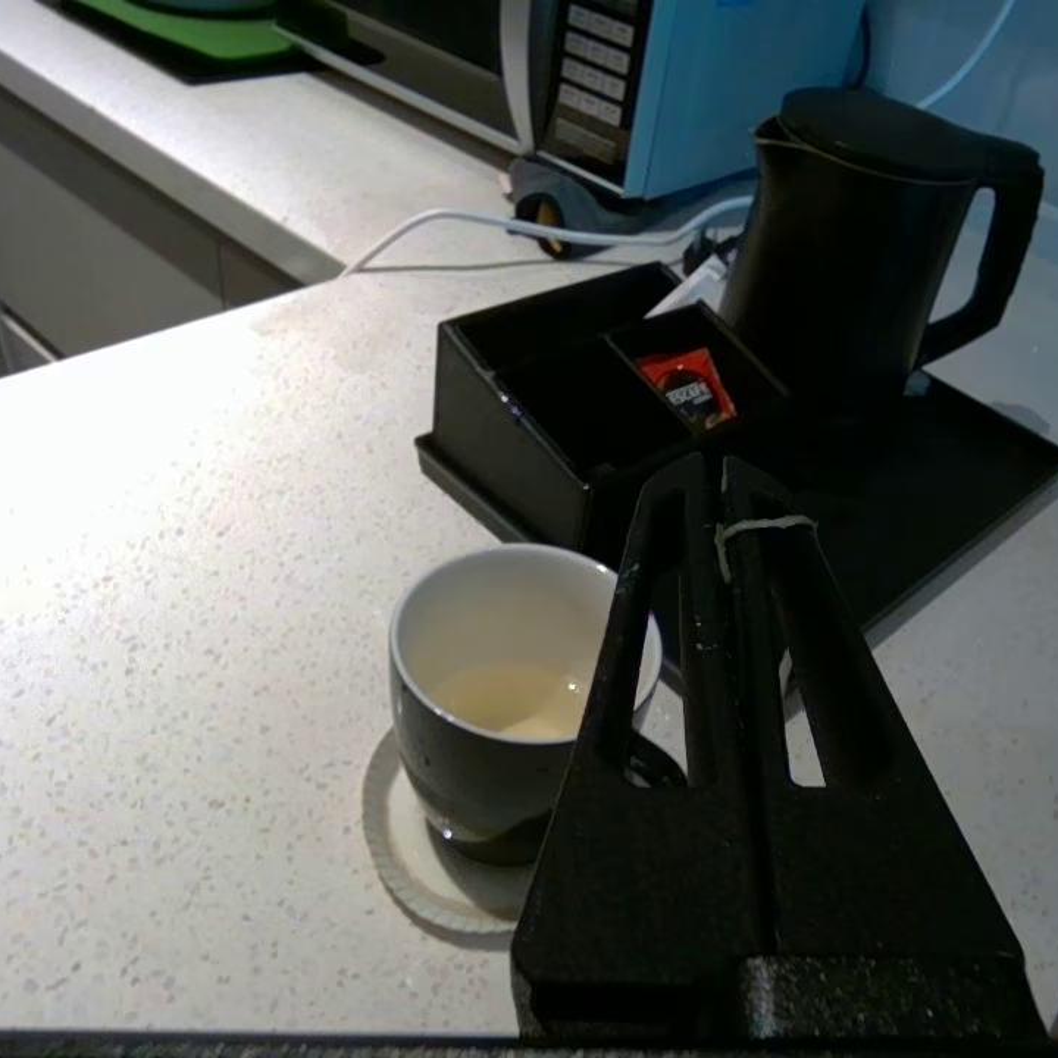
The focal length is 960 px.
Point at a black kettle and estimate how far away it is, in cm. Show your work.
Pixel: (875, 171)
Opposite edges: (816, 406), (920, 111)
Apparent size = √((920 − 816)² + (406 − 111)²) = 313 px
Real size ≈ 17.3 cm
Distance from the camera = focal length × real size / apparent size = 960 × 17.3 / 313 = 53.1 cm
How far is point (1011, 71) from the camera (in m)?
0.882
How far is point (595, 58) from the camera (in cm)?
73.9
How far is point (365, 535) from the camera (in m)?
0.481
